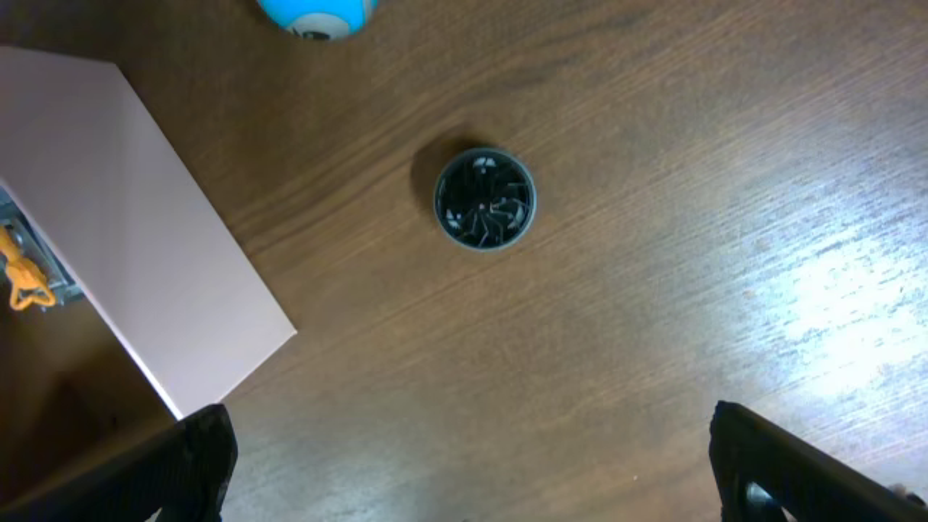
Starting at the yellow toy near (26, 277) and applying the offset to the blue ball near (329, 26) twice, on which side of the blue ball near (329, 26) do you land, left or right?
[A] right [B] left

A

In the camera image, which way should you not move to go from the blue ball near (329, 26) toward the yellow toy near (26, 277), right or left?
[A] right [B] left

A

